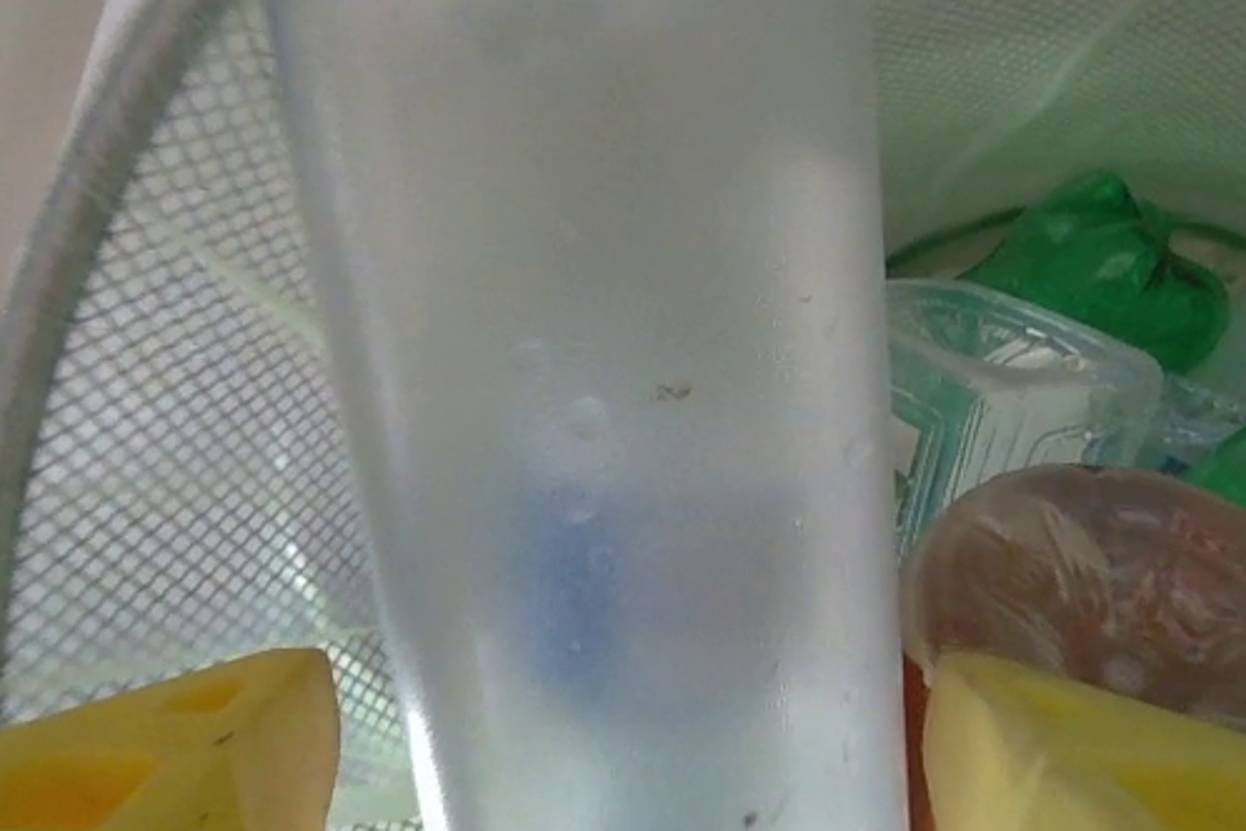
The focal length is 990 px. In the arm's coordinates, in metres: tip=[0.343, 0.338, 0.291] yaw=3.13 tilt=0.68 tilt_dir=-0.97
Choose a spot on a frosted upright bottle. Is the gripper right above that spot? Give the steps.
Frosted upright bottle: pixel (599, 399)
Going straight down, the gripper lands at: (632, 699)
Offset right in the image ≈ 0.003 m
Offset up in the image ≈ 0.029 m
Image right, in the arm's axes = (cos(yaw), sin(yaw)) = (cos(3.13), sin(3.13)) = (-1.000, 0.012)
Image up, in the arm's axes = (-sin(yaw), cos(yaw)) = (-0.012, -1.000)
Move = offset right · image right + offset up · image up = 0.003 · (-1.000, 0.012) + 0.029 · (-0.012, -1.000) = (-0.003, -0.029) m
Target = tip + move = (0.343, 0.338) + (-0.003, -0.029) = (0.340, 0.309) m
Distance to move = √((-0.003)² + (-0.029)²) = 0.029 m
Lined up (within 0.02 m)? 0.029 ≥ 0.02, so no
